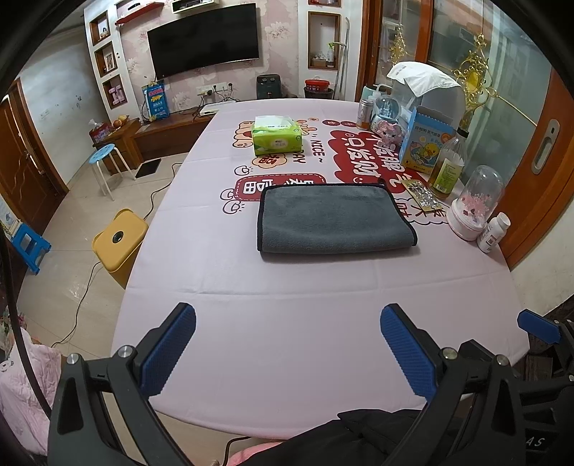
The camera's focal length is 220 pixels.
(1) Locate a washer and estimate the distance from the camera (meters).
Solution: The camera can't see the washer from here.
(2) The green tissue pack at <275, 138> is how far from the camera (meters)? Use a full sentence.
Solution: The z-distance from the camera to the green tissue pack at <275, 138> is 0.547 m.
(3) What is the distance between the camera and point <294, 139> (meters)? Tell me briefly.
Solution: The distance from the camera to point <294, 139> is 0.557 m.
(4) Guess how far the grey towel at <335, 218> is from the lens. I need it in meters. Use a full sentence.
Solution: The scene depth at the grey towel at <335, 218> is 0.426 m.
